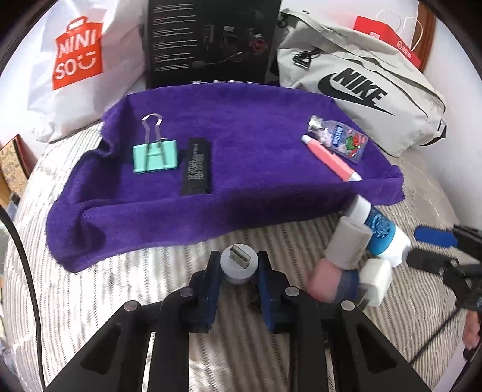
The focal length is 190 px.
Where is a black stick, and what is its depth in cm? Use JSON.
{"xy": [196, 166], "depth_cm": 15.4}
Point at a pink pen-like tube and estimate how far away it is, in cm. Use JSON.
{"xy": [331, 157], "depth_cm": 18.3}
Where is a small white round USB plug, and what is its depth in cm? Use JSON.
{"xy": [239, 263], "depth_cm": 10.6}
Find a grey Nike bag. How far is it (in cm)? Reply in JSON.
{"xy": [361, 84], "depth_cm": 20.4}
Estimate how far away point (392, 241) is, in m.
0.115
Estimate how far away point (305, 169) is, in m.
0.185
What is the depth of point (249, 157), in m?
0.183
